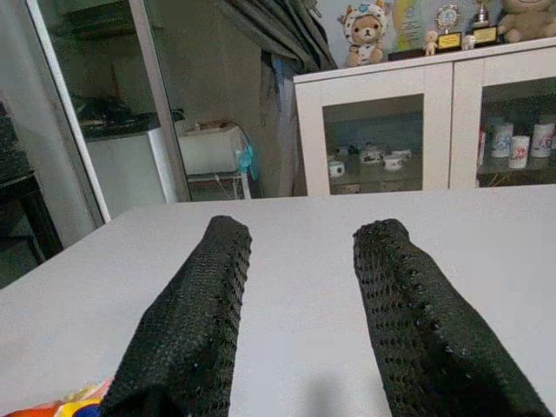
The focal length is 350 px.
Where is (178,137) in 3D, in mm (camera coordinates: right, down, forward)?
(-359, -248, 1296)

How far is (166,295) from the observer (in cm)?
6.8

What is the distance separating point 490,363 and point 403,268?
2.3cm

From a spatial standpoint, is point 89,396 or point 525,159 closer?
point 89,396

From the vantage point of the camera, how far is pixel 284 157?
113.5 cm

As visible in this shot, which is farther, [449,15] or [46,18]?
[46,18]

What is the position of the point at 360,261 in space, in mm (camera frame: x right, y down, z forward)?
(25, 17, 106)

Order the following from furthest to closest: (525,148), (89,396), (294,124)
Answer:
1. (294,124)
2. (525,148)
3. (89,396)

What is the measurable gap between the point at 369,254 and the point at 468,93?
2.756 ft

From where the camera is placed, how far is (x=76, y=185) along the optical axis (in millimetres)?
1342

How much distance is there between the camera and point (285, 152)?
1.136 meters

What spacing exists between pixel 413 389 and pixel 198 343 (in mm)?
42

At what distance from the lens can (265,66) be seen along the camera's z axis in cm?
108.7

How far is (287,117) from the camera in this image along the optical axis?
1140 mm

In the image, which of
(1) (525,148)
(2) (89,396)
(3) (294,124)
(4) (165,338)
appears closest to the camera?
(4) (165,338)

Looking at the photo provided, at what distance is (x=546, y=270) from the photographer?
29.6 cm

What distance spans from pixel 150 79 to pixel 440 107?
92.7 cm

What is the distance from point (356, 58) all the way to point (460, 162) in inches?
15.33

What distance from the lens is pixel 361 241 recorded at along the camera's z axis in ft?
0.343

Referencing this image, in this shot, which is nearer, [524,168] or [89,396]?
[89,396]

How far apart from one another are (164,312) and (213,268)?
0.51 inches

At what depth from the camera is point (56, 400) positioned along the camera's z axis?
0.812ft

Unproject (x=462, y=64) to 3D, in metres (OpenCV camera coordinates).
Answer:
(0.412, -0.309, 0.766)
